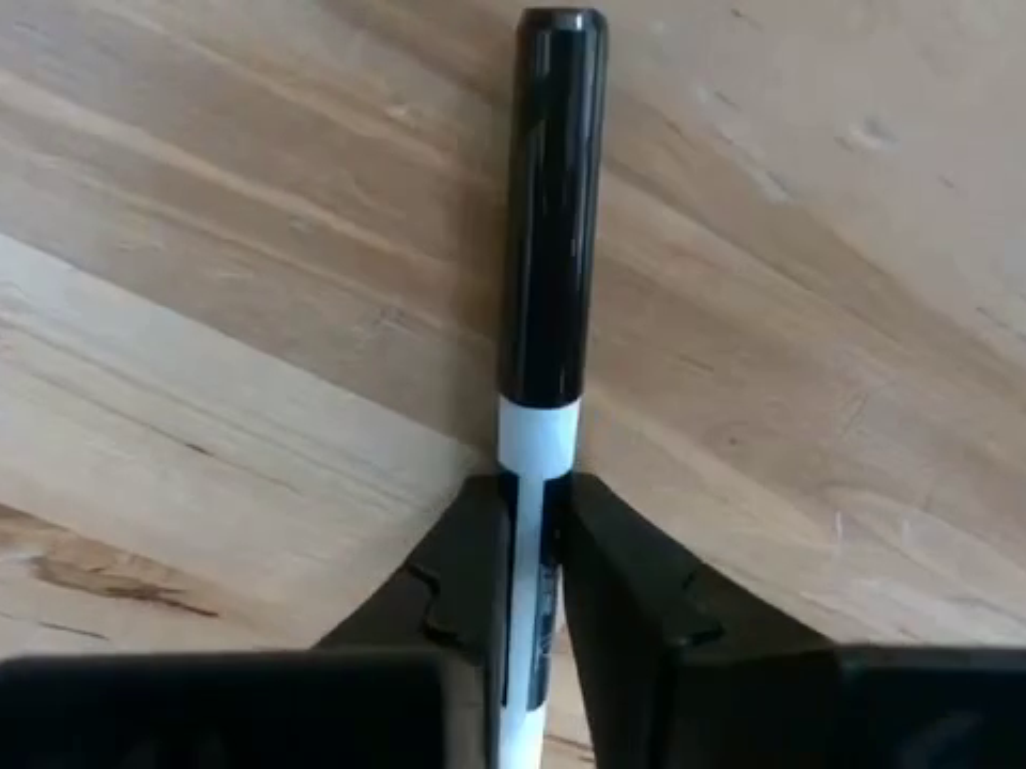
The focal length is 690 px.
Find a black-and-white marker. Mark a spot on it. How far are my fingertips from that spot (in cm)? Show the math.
Where the fingertips would meet: at (536, 503), depth ≈ 10.9 cm
Black-and-white marker: at (565, 35), depth ≈ 7.4 cm
Forward = object depth − fingertip depth = 7.4 − 10.9 = -3.5 cm
Right of the fingertips ≈ 0.0 cm
Down from the fingertips ≈ -5.6 cm
Distance = √(forward² + right² + down²) = √((-3.5)² + 0.0² + (-5.6)²) = 6.6 cm
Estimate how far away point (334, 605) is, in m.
0.116
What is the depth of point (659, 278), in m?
0.092
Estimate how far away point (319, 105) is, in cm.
8.1
